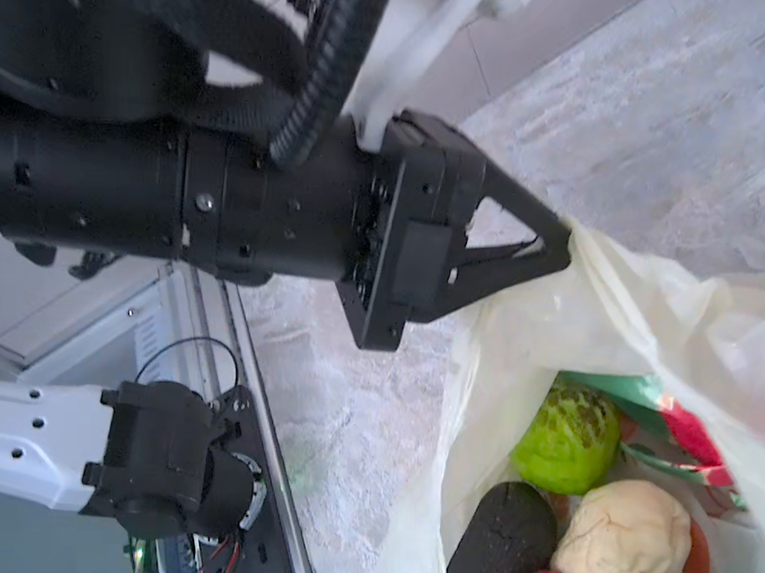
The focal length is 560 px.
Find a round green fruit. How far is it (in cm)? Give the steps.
Pixel: (564, 452)
Endpoints: (542, 488), (600, 394)
Size in pixels = √((600 - 542)² + (488 - 394)²) = 110 px
Actual size ≈ 6.7 cm
Distance = focal length × actual size / size in pixels = 560 × 6.7 / 110 = 34.1 cm
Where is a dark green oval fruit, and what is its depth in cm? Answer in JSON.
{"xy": [508, 539], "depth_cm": 35.0}
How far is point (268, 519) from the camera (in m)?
0.46
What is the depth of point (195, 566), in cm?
46.0
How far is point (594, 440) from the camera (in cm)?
34.8
